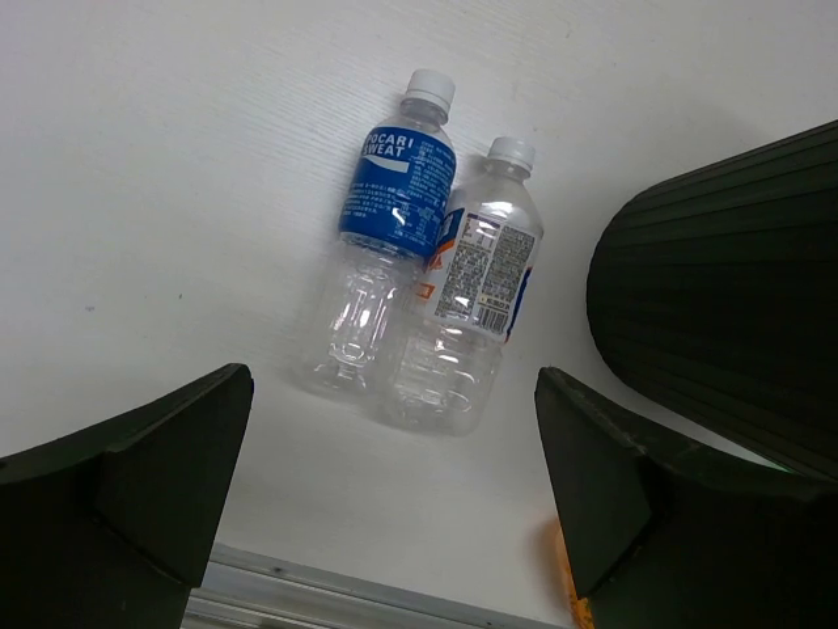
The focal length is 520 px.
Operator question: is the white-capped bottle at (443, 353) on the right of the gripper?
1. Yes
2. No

1.

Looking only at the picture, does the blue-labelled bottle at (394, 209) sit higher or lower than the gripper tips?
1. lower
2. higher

2.

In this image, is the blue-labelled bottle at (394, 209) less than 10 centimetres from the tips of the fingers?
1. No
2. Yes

1.

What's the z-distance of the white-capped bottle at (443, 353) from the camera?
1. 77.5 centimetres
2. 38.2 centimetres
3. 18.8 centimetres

2.

